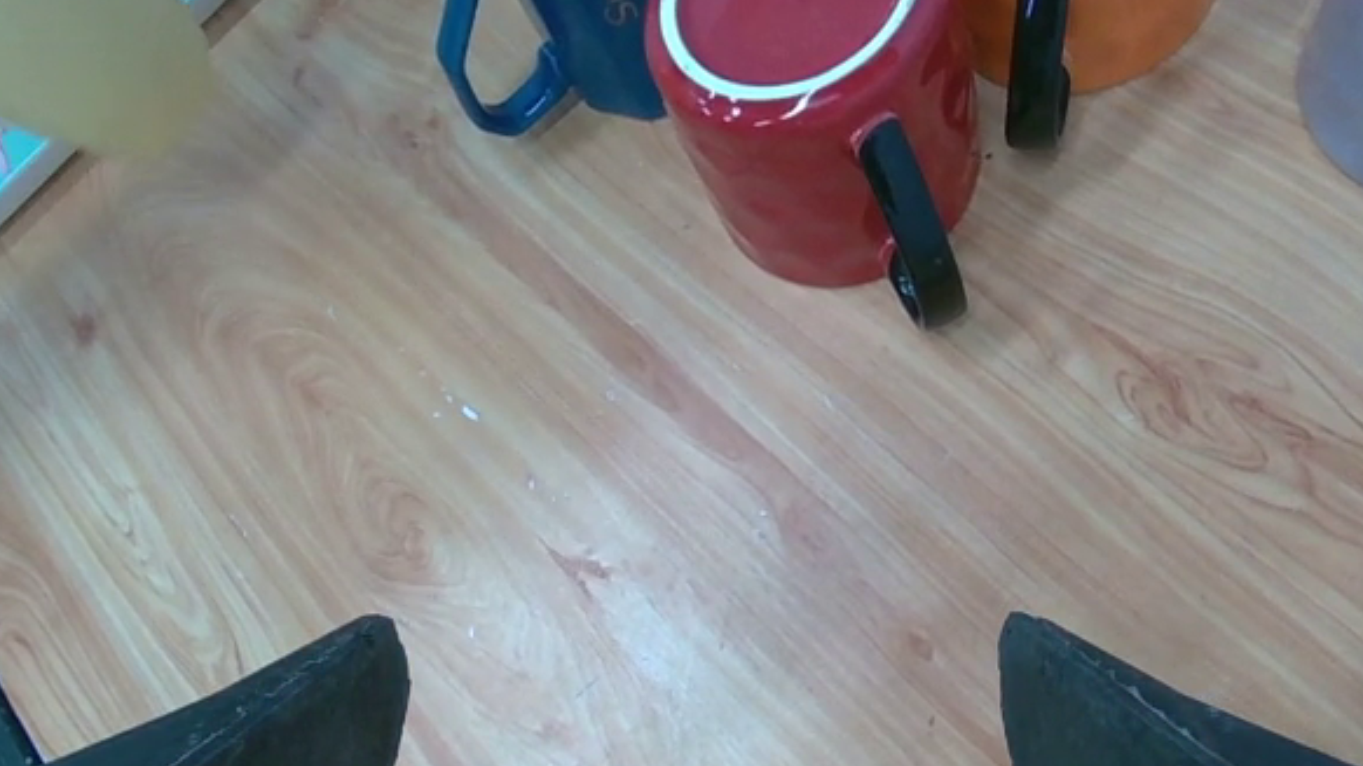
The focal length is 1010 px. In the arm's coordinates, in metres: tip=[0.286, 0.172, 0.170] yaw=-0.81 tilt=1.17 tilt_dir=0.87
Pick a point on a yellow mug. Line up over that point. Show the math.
Yellow mug: at (62, 48)
Spot straight below the gripper: (831, 727)
Offset right in the picture: about -0.228 m
Offset up in the picture: about 0.216 m
Picture right, in the arm's axes = (cos(yaw), sin(yaw)) = (cos(-0.81), sin(-0.81)) = (0.689, -0.724)
Picture up, in the arm's axes = (-sin(yaw), cos(yaw)) = (0.724, 0.689)
Move = offset right * picture right + offset up * picture up = -0.228 * (0.689, -0.724) + 0.216 * (0.724, 0.689) = (-0.001, 0.314) m
Target = tip + move = (0.286, 0.172) + (-0.001, 0.314) = (0.285, 0.486) m
Distance to move = sqrt((-0.001)^2 + 0.314^2) = 0.314 m
Lined up already (within 0.02 m)? 0.314 >= 0.02, so no
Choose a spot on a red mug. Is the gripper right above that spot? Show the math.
Red mug: at (813, 73)
Spot straight below the gripper: (831, 727)
Offset right in the picture: about 0.017 m
Offset up in the picture: about 0.151 m
Picture right, in the arm's axes = (cos(yaw), sin(yaw)) = (cos(-0.81), sin(-0.81)) = (0.689, -0.724)
Picture up, in the arm's axes = (-sin(yaw), cos(yaw)) = (0.724, 0.689)
Move = offset right * picture right + offset up * picture up = 0.017 * (0.689, -0.724) + 0.151 * (0.724, 0.689) = (0.121, 0.092) m
Target = tip + move = (0.286, 0.172) + (0.121, 0.092) = (0.407, 0.264) m
Distance to move = sqrt(0.121^2 + 0.092^2) = 0.152 m
Lined up (within 0.02 m)? 0.152 >= 0.02, so no
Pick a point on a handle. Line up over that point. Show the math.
Handle: at (923, 272)
Spot straight below the gripper: (831, 727)
Offset right in the picture: about 0.038 m
Offset up in the picture: about 0.114 m
Picture right, in the arm's axes = (cos(yaw), sin(yaw)) = (cos(-0.81), sin(-0.81)) = (0.689, -0.724)
Picture up, in the arm's axes = (-sin(yaw), cos(yaw)) = (0.724, 0.689)
Move = offset right * picture right + offset up * picture up = 0.038 * (0.689, -0.724) + 0.114 * (0.724, 0.689) = (0.109, 0.051) m
Target = tip + move = (0.286, 0.172) + (0.109, 0.051) = (0.395, 0.223) m
Distance to move = sqrt(0.109^2 + 0.051^2) = 0.120 m
Lined up already (within 0.02 m)? 0.120 >= 0.02, so no
